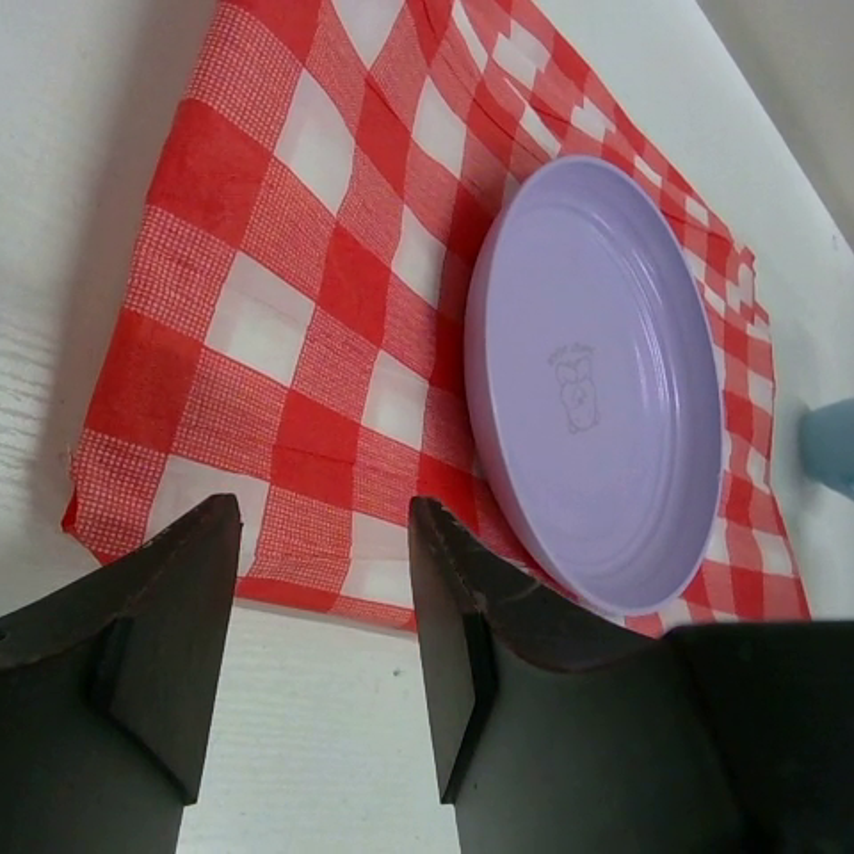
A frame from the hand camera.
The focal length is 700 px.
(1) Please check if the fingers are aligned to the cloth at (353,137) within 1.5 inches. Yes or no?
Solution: Yes
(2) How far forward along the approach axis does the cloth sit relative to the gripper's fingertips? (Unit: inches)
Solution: Approx. 5.0 inches
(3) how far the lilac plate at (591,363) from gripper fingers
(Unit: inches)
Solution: Approx. 8.5 inches
